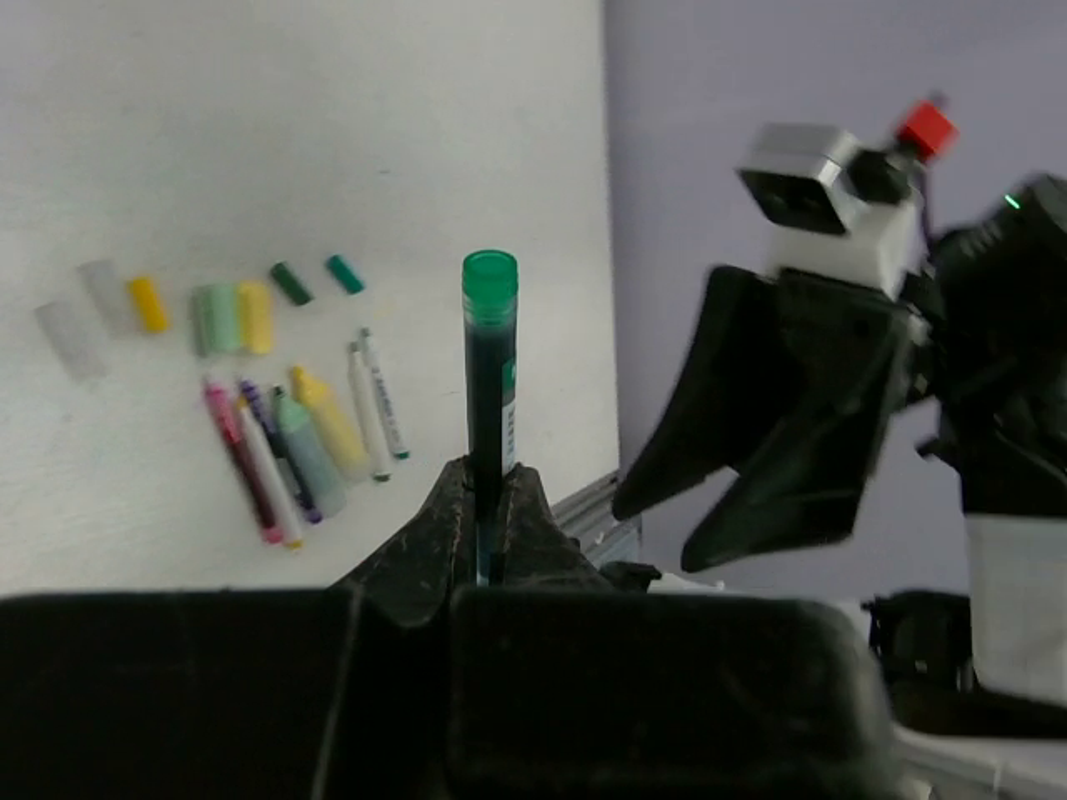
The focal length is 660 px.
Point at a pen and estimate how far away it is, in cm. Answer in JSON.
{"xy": [217, 399], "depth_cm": 39.6}
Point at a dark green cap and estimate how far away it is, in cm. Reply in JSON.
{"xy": [490, 270], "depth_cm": 9.7}
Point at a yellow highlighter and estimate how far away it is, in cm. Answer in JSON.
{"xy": [342, 440], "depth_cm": 47.2}
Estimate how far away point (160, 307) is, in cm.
36.2
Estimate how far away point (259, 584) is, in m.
0.43
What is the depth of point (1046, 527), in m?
0.33
